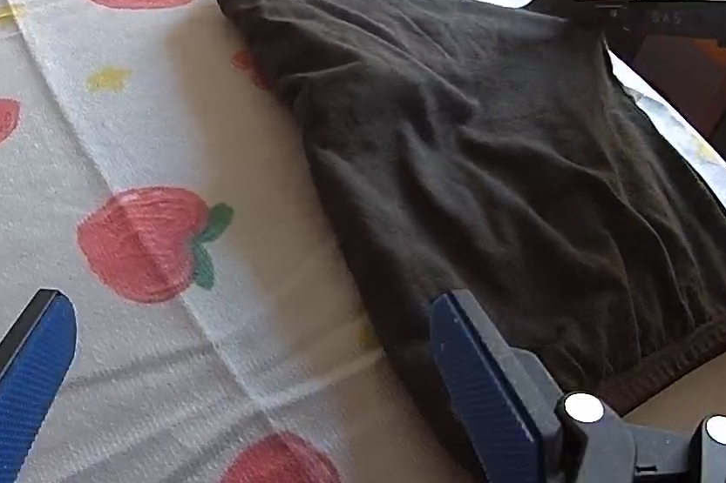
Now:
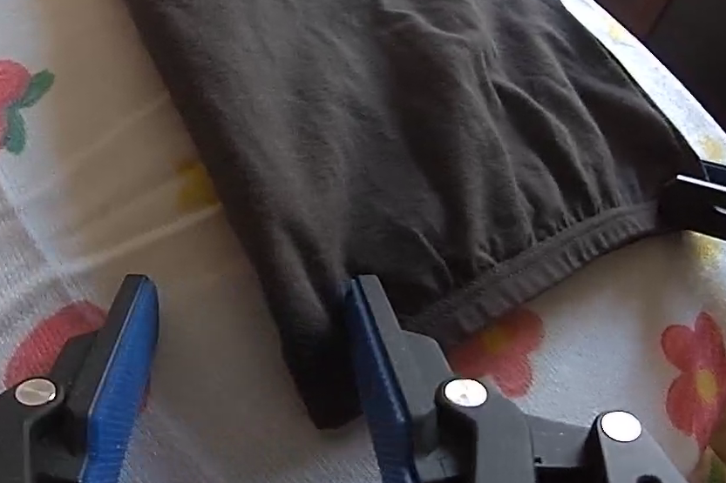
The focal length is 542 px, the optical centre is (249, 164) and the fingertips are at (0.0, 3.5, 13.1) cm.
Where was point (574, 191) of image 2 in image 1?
[673, 313]
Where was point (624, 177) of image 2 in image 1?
[712, 298]
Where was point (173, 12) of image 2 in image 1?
[340, 146]
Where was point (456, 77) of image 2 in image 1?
[582, 208]
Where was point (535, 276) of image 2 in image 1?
[642, 382]
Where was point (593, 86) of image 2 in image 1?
[688, 213]
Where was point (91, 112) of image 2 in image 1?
[277, 251]
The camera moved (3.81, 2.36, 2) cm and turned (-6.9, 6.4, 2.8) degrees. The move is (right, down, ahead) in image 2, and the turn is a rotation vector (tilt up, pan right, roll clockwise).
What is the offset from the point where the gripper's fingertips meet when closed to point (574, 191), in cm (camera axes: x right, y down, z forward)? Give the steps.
In image 1: (673, 313)
Lens distortion: too large to triangulate
Estimated depth ≈ 16.0 cm
Right of the camera ≈ 11.0 cm
Down from the camera ≈ 0.9 cm
Offset = (right, down, depth) - fingertips = (11.0, 0.9, 16.0) - (0.0, 3.5, 13.1) = (11.0, -2.6, 2.9) cm
Would the fingertips close on that exact spot? no
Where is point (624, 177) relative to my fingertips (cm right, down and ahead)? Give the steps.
In image 1: (712, 298)
Lens distortion: too large to triangulate
Estimated depth ≈ 17.0 cm
Right of the camera ≈ 14.2 cm
Down from the camera ≈ 0.5 cm
Offset = (right, down, depth) - fingertips = (14.2, 0.5, 17.0) - (0.0, 3.5, 13.1) = (14.2, -3.0, 3.9) cm
Would the fingertips close on that exact spot? no
